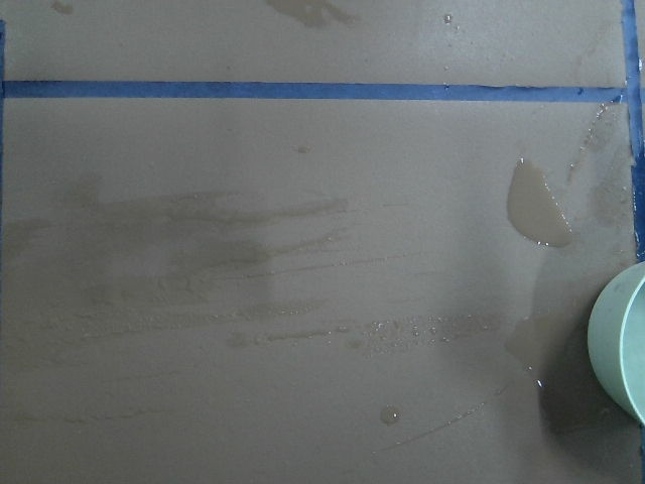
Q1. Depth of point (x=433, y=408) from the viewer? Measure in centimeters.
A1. The depth of point (x=433, y=408) is 28.6 cm.

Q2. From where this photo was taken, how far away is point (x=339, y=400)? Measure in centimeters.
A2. The depth of point (x=339, y=400) is 28.1 cm.

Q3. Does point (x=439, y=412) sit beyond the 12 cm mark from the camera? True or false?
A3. true

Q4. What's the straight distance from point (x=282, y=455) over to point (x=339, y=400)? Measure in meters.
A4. The distance of point (x=282, y=455) from point (x=339, y=400) is about 0.046 m.

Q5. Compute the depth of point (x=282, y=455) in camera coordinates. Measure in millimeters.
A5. The z-distance from the camera to point (x=282, y=455) is 277 mm.

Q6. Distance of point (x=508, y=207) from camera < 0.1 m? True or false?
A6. false

